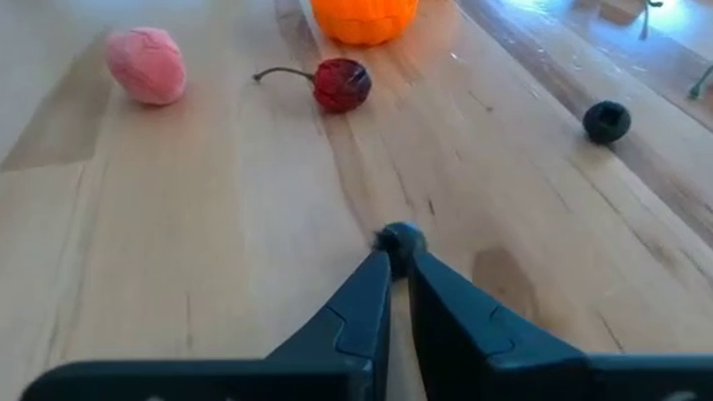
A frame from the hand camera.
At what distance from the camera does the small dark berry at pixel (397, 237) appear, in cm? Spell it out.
eleven centimetres
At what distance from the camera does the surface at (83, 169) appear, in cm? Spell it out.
fifteen centimetres
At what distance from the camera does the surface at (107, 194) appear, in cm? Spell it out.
fourteen centimetres
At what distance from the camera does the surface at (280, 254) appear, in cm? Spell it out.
twelve centimetres
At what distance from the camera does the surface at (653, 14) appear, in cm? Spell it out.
twenty-three centimetres
